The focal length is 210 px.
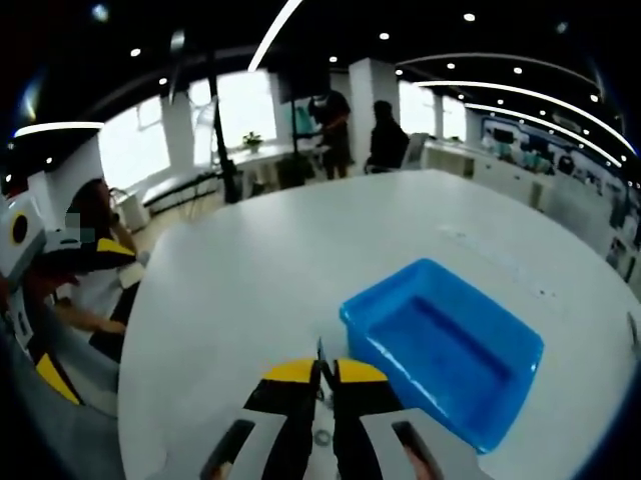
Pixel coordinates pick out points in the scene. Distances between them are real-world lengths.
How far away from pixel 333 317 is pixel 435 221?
0.328 meters

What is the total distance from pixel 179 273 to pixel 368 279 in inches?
12.72

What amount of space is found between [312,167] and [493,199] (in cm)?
195.2

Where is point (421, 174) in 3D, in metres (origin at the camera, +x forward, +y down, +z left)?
(0.778, -0.336, -0.410)

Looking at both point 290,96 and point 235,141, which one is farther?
point 235,141

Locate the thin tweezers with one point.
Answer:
(321, 356)

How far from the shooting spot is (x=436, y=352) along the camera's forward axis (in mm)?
175

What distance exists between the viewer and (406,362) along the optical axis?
173 millimetres

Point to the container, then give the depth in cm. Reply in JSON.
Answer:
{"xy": [451, 350], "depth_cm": 17.2}

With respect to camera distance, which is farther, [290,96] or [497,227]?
[290,96]

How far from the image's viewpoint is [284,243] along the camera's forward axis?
378 mm

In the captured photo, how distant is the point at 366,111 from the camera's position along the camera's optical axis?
3.055 m

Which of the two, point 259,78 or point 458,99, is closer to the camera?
point 259,78

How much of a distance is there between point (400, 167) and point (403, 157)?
0.333ft

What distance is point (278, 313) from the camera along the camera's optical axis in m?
0.242

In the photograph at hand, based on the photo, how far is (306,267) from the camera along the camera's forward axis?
1.031ft

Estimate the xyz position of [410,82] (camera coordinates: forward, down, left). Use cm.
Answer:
(343.7, -404.2, -203.6)

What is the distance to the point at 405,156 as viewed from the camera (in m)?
1.521

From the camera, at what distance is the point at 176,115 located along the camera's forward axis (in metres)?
2.581
